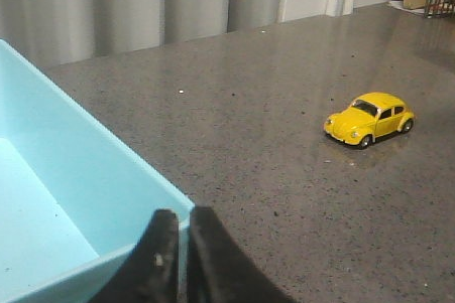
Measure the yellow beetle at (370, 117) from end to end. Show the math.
True span ≈ 8.8 cm
Edge pixels: (328, 134), (405, 105)
Span in pixels = √((405 − 328)² + (134 − 105)²) = 82 px
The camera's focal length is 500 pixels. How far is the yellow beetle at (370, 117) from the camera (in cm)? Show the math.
Depth = focal length × true span ÷ span in pixels = 500 × 8.8 ÷ 82 = 53.7 cm
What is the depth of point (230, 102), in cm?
59.9
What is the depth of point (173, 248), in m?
0.091
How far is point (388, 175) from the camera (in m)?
0.469
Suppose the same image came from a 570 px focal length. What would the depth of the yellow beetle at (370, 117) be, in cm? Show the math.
Depth = focal length × true span ÷ span in pixels = 570 × 8.8 ÷ 82 = 61.2 cm
